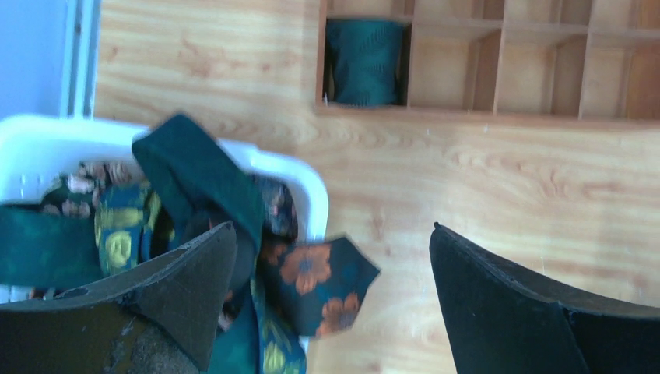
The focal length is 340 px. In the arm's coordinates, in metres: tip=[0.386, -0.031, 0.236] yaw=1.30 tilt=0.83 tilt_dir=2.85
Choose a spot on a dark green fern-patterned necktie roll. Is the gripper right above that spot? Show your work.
Dark green fern-patterned necktie roll: at (365, 40)
Spot straight below the gripper: (329, 204)
Offset right in the image ≈ 0.028 m
Offset up in the image ≈ 0.134 m
Image right, in the arm's axes = (cos(yaw), sin(yaw)) = (cos(1.30), sin(1.30)) = (0.267, 0.964)
Image up, in the arm's axes = (-sin(yaw), cos(yaw)) = (-0.964, 0.267)
Move = offset right · image right + offset up · image up = 0.028 · (0.267, 0.964) + 0.134 · (-0.964, 0.267) = (-0.122, 0.063) m
New position = tip + move = (0.386, -0.031) + (-0.122, 0.063) = (0.264, 0.032) m
Distance to move = √((-0.122)² + 0.063²) = 0.137 m
Lined up (within 0.02 m)? 0.137 ≥ 0.02, so no
